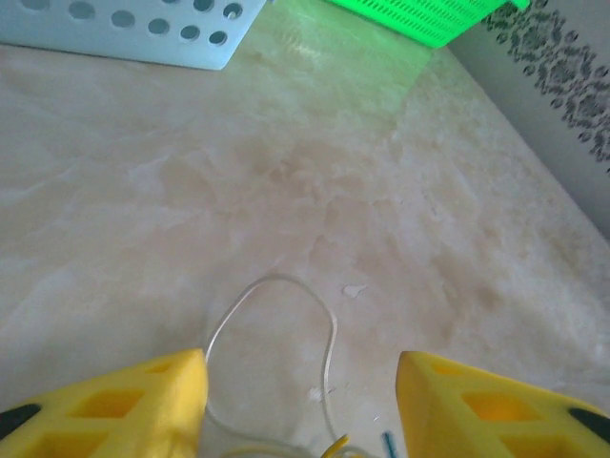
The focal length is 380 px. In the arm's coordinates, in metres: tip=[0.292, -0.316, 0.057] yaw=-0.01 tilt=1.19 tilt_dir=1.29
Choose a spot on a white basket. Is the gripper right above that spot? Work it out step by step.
White basket: pixel (197, 33)
Spot straight below the gripper: (229, 402)
Gap right in the picture ≈ -0.048 m
Gap up in the picture ≈ 0.145 m
Picture right, in the arm's axes = (cos(yaw), sin(yaw)) = (cos(-0.01), sin(-0.01)) = (1.000, -0.010)
Picture up, in the arm's axes = (-sin(yaw), cos(yaw)) = (0.010, 1.000)
Move = gap right × picture right + gap up × picture up = -0.048 × (1.000, -0.010) + 0.145 × (0.010, 1.000) = (-0.047, 0.145) m
Target = tip + move = (0.292, -0.316) + (-0.047, 0.145) = (0.245, -0.171) m
Distance to move = √((-0.047)² + 0.145²) = 0.152 m
Lined up (within 0.02 m)? 0.152 ≥ 0.02, so no
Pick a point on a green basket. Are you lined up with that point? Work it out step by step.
Green basket: pixel (433, 23)
Spot straight below the gripper: (229, 402)
Gap right in the picture ≈ 0.160 m
Gap up in the picture ≈ 0.383 m
Picture right, in the arm's axes = (cos(yaw), sin(yaw)) = (cos(-0.01), sin(-0.01)) = (1.000, -0.010)
Picture up, in the arm's axes = (-sin(yaw), cos(yaw)) = (0.010, 1.000)
Move = gap right × picture right + gap up × picture up = 0.160 × (1.000, -0.010) + 0.383 × (0.010, 1.000) = (0.164, 0.381) m
Target = tip + move = (0.292, -0.316) + (0.164, 0.381) = (0.456, 0.065) m
Distance to move = √(0.164² + 0.381²) = 0.415 m
Lined up (within 0.02 m)? 0.415 ≥ 0.02, so no
